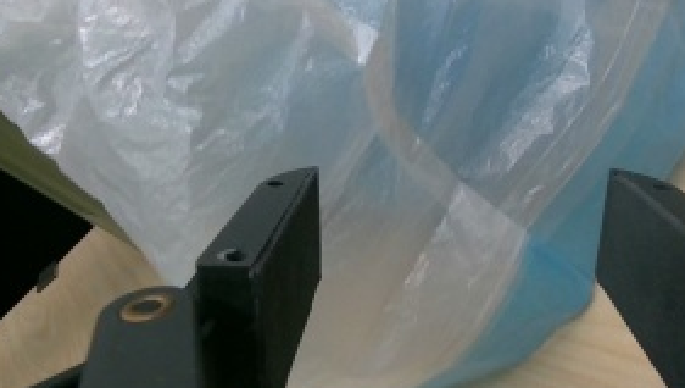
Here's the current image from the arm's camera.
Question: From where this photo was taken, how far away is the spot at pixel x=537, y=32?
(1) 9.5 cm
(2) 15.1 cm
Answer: 2

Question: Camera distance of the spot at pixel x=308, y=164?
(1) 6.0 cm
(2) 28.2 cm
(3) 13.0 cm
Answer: 3

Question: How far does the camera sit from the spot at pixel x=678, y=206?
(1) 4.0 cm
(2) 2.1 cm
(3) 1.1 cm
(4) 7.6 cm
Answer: 4

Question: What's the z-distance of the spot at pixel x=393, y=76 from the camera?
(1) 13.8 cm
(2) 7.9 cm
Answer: 1

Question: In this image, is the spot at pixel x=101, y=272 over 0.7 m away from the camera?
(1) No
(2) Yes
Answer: 1

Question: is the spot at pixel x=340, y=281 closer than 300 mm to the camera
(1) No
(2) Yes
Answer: 2

